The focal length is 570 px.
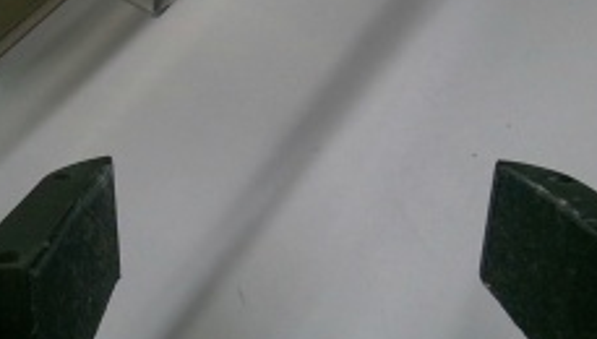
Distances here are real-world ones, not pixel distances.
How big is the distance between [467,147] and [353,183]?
0.040m

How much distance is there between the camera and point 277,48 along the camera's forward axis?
18.6cm

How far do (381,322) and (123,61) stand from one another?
0.109 metres

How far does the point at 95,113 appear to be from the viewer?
0.531 feet

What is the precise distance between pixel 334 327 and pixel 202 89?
0.265 feet

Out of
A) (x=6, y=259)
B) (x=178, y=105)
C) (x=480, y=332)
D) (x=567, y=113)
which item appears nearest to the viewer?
(x=6, y=259)

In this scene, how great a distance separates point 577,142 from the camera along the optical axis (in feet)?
0.610

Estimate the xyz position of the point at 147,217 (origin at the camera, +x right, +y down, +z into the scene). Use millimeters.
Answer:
(-41, 13, 148)

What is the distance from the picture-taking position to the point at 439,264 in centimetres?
15.5

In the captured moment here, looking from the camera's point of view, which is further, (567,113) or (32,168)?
(567,113)

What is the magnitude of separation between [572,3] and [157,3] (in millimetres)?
181

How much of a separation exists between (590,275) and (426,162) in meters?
0.092

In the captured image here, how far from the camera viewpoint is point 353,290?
0.483 ft

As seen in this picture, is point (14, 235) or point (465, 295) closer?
point (14, 235)

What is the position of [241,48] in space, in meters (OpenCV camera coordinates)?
(-0.019, -0.039, 0.184)

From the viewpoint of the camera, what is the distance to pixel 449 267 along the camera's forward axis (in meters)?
0.156

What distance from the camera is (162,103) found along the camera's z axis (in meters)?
0.167

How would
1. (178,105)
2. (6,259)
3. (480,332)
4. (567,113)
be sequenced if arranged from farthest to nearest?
(567,113)
(178,105)
(480,332)
(6,259)

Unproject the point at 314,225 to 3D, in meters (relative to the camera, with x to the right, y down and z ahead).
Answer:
(0.004, 0.015, 0.155)

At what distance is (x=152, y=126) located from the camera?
0.163 m

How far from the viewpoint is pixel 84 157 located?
154mm

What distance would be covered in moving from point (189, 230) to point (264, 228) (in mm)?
20

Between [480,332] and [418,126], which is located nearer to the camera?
[480,332]
